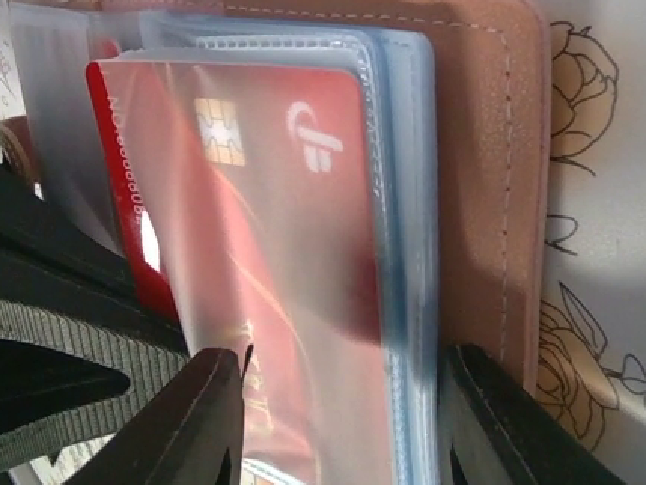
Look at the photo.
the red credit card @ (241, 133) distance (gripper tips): 0.04 metres.
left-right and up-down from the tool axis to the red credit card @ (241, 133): Left: 0.02 metres, up: 0.03 metres.
